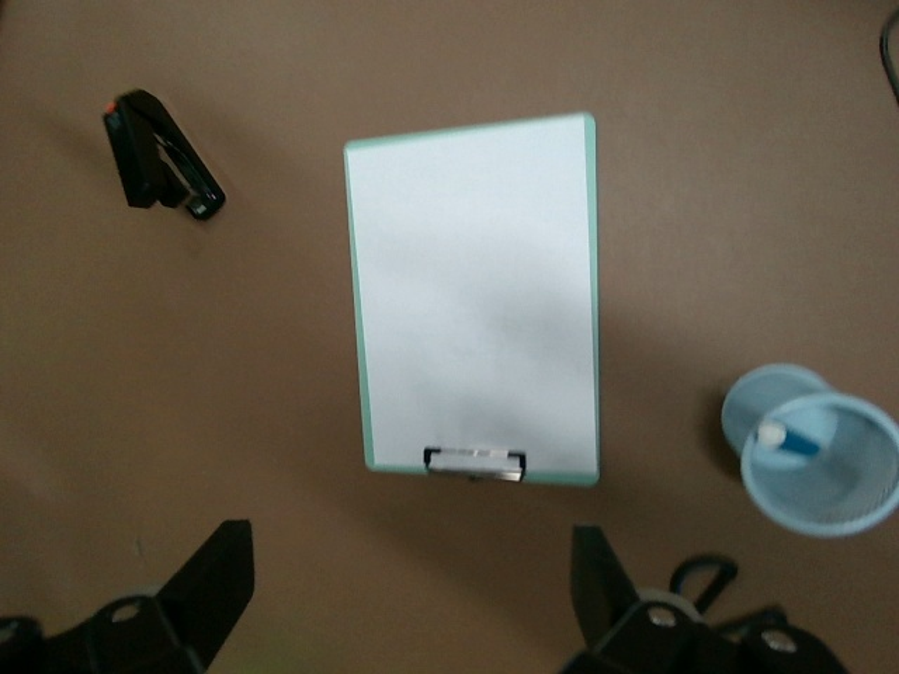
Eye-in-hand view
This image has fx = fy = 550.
Determine the lateral and vertical displacement of the end effector required to align it with the white clipboard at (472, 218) in the end effector's frame. Report lengths in inches. No need to be exact. Just the number. Count left and up as positive.
Answer:
-1, +5
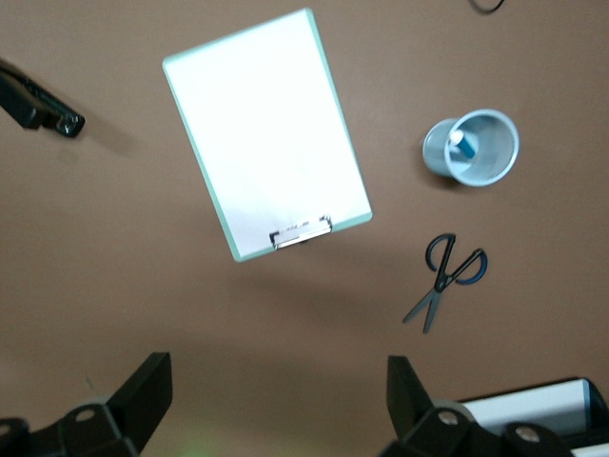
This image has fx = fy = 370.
Determine the lateral and vertical displacement of the end effector required to align it with the white clipboard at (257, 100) in the end effector's frame. Report lengths in inches. No need to be exact. Just the number. Count left and up as positive.
Answer:
+2, +8
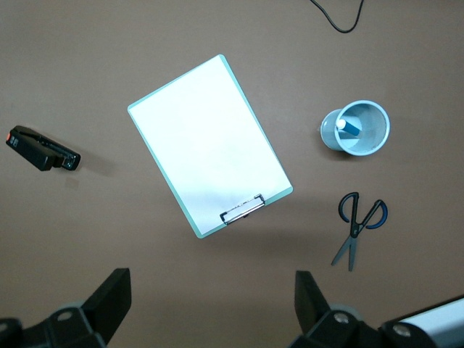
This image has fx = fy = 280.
Determine the lateral and vertical displacement of the end effector required to align it with the white clipboard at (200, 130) in the end effector's frame. Report lengths in inches. No need to be exact. Just the number. Positive means left and up.
Answer:
+2, +4
